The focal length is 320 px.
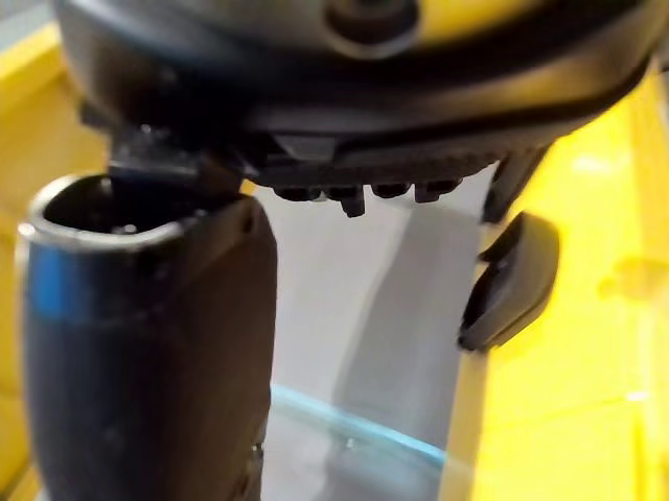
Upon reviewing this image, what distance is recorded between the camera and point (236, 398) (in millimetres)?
64

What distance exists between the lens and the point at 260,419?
0.257 ft

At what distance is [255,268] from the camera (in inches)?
2.66

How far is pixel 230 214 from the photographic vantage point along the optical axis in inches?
2.25

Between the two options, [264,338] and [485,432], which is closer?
[264,338]

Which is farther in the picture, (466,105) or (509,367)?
(509,367)

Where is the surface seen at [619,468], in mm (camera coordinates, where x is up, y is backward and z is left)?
(-118, -173, -155)

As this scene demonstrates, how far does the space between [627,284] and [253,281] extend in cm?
26.4

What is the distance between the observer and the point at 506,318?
1.187 feet

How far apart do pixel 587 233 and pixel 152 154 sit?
0.358 metres

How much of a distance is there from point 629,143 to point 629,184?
0.047m

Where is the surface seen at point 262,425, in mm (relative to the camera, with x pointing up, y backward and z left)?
(-46, -86, 21)

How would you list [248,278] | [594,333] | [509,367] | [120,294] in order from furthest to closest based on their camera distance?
[509,367] → [594,333] → [248,278] → [120,294]

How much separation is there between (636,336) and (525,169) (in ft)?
1.455

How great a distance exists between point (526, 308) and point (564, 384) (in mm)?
89

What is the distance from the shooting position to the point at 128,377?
0.135ft

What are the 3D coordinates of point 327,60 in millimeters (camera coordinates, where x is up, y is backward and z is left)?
(26, -43, 2)

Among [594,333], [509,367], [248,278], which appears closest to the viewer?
[248,278]

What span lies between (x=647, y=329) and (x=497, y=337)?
28.6 cm

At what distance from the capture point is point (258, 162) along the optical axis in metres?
0.062

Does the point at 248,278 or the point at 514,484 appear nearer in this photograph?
the point at 248,278

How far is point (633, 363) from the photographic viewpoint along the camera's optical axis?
0.190 m

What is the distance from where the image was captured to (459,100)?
0.152 feet
